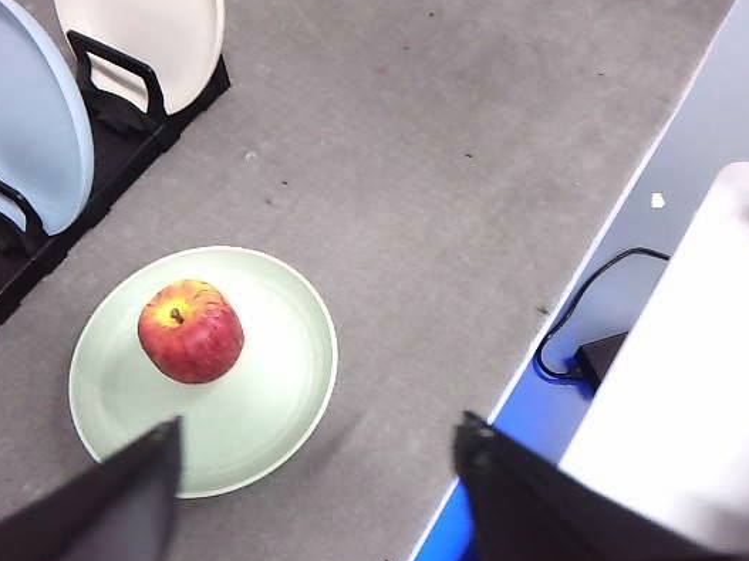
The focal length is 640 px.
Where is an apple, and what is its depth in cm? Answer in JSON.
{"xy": [191, 333], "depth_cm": 45.1}
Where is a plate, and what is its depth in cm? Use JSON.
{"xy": [248, 418], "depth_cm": 47.9}
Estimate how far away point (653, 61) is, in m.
0.608
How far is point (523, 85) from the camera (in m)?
0.611
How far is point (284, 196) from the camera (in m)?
0.578
